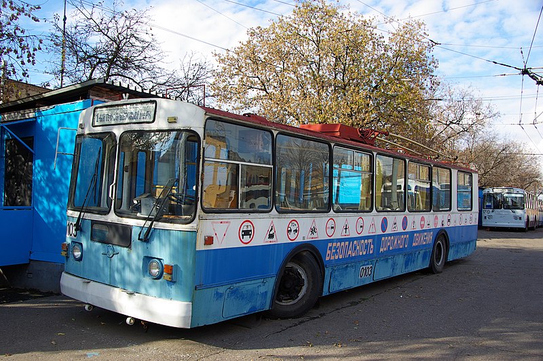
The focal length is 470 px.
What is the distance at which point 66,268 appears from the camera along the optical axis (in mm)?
6316

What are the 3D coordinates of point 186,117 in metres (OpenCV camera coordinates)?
(-0.96, -0.72, 5.31)

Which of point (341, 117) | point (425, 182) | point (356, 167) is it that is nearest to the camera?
point (356, 167)

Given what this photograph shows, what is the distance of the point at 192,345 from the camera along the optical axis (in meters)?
5.48

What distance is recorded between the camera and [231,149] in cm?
573

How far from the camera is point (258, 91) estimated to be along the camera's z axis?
80.7ft

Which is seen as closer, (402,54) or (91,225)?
(91,225)

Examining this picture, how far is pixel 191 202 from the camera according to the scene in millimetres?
5227

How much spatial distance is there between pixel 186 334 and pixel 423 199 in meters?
6.94

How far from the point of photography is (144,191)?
559 cm

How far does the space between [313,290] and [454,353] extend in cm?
221

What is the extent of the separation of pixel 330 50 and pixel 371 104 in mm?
3210

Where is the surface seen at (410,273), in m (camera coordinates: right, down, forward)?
(3.51, 2.34, 11.78)

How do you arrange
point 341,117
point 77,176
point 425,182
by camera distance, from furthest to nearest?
point 341,117, point 425,182, point 77,176

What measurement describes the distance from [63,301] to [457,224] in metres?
10.1

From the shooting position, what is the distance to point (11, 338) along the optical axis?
18.6 ft

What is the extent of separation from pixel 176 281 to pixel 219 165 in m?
1.41

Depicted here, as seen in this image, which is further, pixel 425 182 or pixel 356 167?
pixel 425 182

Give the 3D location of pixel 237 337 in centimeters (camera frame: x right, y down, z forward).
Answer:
(-42, 197, 586)

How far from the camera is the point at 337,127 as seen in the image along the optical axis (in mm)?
8523

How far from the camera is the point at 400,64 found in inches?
893

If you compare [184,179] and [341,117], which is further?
[341,117]

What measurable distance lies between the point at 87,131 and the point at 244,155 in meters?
2.23
